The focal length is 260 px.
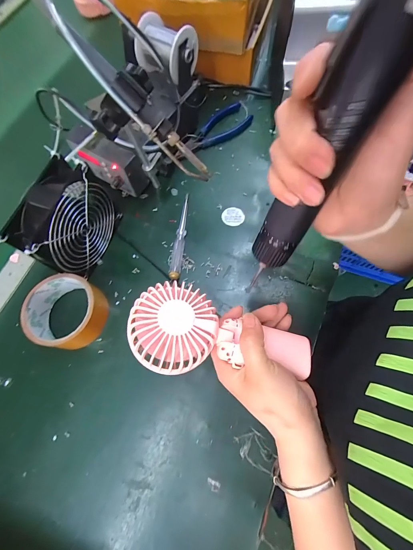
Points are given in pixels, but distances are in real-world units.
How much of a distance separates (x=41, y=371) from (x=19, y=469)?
0.105m

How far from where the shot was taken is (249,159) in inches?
17.12

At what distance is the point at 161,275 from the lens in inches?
14.84

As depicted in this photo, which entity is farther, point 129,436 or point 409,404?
point 129,436

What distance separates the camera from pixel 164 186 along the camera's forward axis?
16.54 inches

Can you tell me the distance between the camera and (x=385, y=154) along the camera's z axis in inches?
6.57

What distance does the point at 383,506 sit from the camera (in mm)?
168

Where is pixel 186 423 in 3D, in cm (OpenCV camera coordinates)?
(-2.3, 17.5, 31.2)

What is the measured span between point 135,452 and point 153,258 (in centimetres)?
24.3

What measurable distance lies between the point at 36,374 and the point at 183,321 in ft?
0.771

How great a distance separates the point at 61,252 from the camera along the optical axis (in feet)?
1.027

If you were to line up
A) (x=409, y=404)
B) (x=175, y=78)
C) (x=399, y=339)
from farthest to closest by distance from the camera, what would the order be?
(x=175, y=78) → (x=399, y=339) → (x=409, y=404)

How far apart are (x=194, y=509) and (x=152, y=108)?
0.417 m

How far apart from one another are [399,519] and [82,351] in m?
0.340

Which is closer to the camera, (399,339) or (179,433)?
(399,339)

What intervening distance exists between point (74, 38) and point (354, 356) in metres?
0.372

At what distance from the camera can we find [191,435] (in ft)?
1.009

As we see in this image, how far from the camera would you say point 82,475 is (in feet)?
0.973

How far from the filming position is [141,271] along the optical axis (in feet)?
1.245

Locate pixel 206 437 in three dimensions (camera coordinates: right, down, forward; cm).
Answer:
(0.0, 18.9, 30.5)

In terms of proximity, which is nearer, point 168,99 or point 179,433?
point 179,433

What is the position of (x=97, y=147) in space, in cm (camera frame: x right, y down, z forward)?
(-14.8, -17.4, 35.9)

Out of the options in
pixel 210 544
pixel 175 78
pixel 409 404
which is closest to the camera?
pixel 409 404
